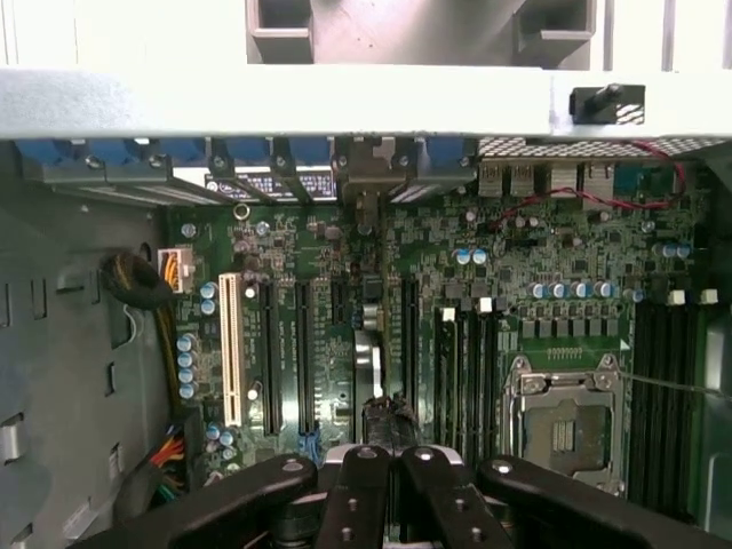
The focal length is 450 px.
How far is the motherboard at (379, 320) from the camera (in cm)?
27.0
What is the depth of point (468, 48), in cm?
26.9
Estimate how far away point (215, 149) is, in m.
0.147
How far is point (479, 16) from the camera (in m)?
0.268
